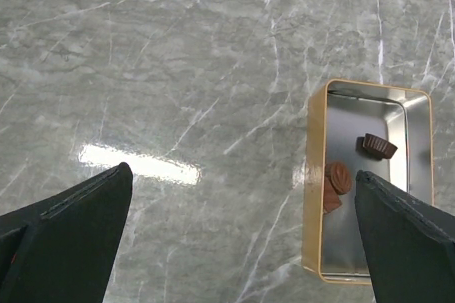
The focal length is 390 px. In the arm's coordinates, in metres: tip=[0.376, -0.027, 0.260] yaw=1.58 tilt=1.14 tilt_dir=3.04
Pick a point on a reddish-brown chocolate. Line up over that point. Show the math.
Reddish-brown chocolate: at (337, 172)
Going straight down, the gripper lands at: (198, 207)
Offset right in the picture ≈ 0.137 m
Offset up in the picture ≈ 0.037 m
Picture right, in the arm's axes = (cos(yaw), sin(yaw)) = (cos(1.58), sin(1.58)) = (-0.009, 1.000)
Picture up, in the arm's axes = (-sin(yaw), cos(yaw)) = (-1.000, -0.009)
Move = offset right * picture right + offset up * picture up = 0.137 * (-0.009, 1.000) + 0.037 * (-1.000, -0.009) = (-0.038, 0.137) m
Goal = tip + move = (0.376, -0.027) + (-0.038, 0.137) = (0.338, 0.110) m
Distance to move = sqrt((-0.038)^2 + 0.137^2) = 0.142 m
Lined up before the move (within 0.02 m)? 0.142 >= 0.02, so no
